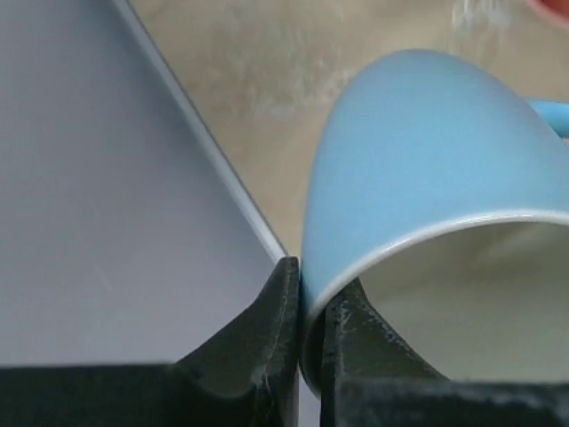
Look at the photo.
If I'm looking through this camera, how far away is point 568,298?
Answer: 14.4 cm
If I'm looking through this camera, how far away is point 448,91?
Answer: 14.1 cm
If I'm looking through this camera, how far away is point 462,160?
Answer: 11.1 cm
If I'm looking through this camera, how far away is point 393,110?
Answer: 14.0 cm
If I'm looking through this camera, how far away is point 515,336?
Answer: 15.5 cm
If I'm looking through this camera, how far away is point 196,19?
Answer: 40.6 cm
